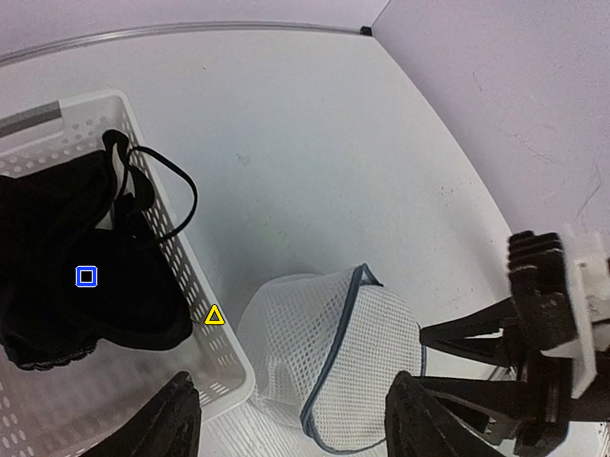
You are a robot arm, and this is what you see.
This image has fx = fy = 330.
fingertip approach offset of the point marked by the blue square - 8.5 centimetres.
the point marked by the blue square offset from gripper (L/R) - Left 13.5 centimetres.
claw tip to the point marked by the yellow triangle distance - 13.5 centimetres.
